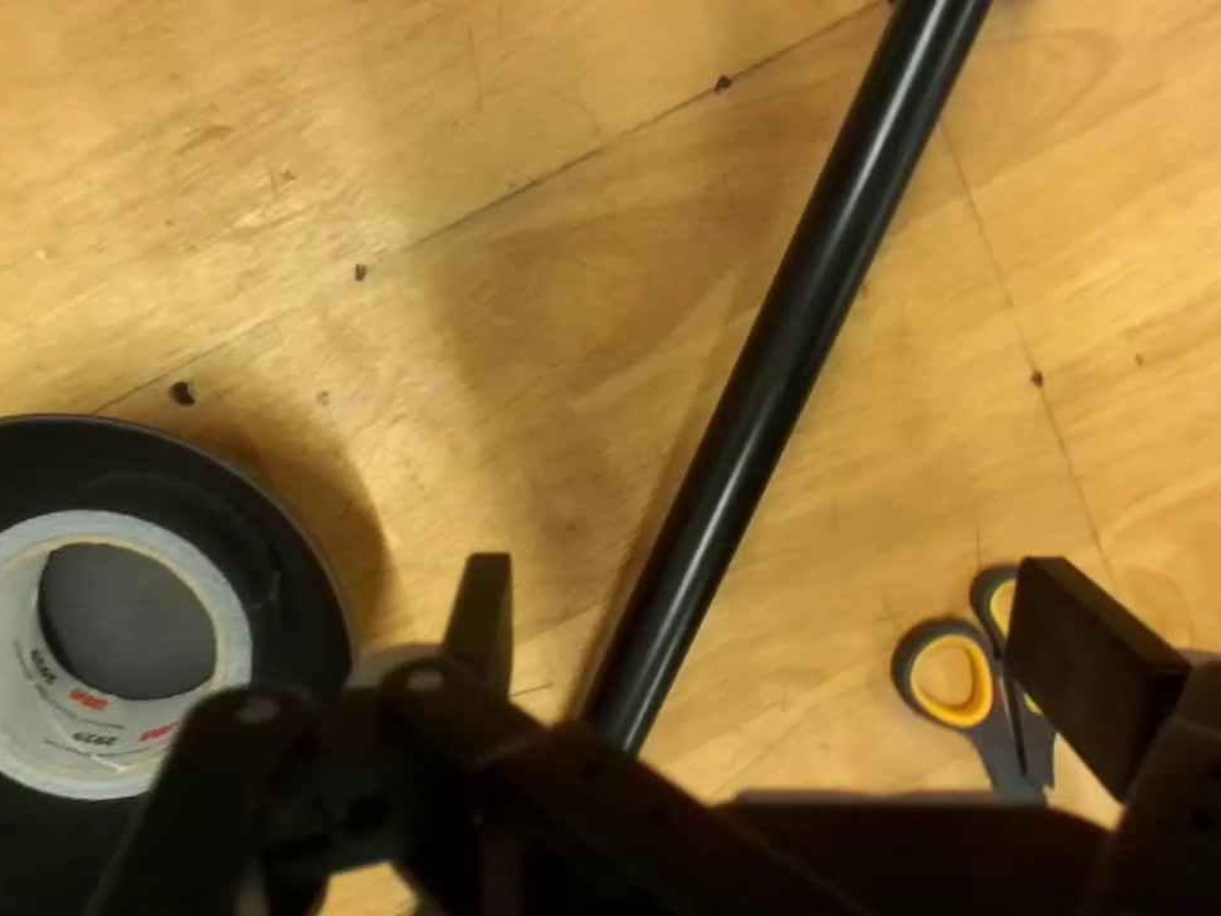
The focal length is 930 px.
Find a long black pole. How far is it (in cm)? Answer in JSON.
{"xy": [791, 345], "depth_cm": 31.2}
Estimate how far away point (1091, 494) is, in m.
0.381
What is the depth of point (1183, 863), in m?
0.077
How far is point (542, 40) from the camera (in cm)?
32.2
